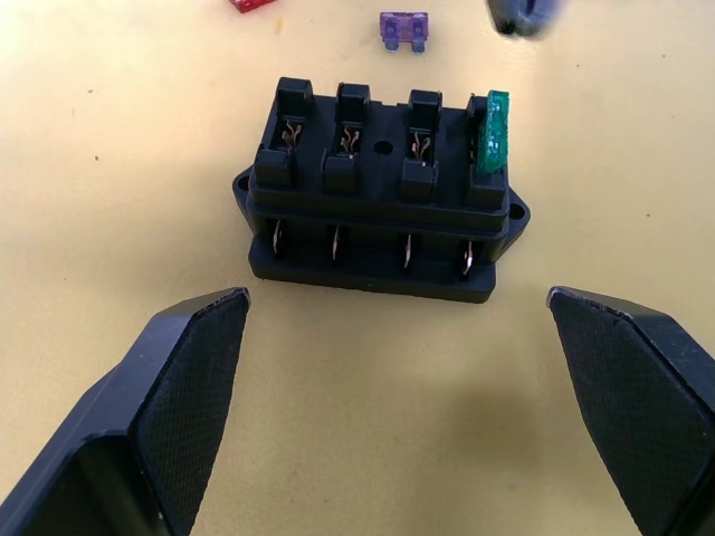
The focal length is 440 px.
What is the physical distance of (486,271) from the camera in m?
0.112

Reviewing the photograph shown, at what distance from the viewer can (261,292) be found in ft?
0.381

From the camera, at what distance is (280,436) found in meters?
0.097

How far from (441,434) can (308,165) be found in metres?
0.069

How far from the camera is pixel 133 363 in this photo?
0.065 metres

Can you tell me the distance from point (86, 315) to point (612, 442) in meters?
0.119

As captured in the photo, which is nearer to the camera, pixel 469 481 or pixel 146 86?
pixel 469 481

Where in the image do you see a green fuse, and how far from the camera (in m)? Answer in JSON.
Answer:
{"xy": [494, 132], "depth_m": 0.095}

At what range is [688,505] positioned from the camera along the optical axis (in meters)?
0.059

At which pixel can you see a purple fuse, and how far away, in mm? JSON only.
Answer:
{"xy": [406, 28], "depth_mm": 160}

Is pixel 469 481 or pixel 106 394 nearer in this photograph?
pixel 106 394

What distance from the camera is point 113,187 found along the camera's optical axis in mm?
130

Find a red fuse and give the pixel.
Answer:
[250,3]

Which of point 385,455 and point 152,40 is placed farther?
point 152,40

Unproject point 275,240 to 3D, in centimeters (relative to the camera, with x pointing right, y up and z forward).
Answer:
(-2.1, 0.6, 11.0)

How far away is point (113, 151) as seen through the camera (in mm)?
137

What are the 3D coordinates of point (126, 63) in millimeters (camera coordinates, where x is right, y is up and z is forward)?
(-84, 73, 157)

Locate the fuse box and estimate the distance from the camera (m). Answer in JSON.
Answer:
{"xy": [380, 190], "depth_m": 0.102}

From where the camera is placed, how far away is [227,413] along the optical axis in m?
0.097

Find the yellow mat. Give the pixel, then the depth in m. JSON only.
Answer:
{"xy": [135, 168], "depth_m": 0.134}

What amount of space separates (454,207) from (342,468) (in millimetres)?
62

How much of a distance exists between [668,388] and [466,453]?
0.150 feet
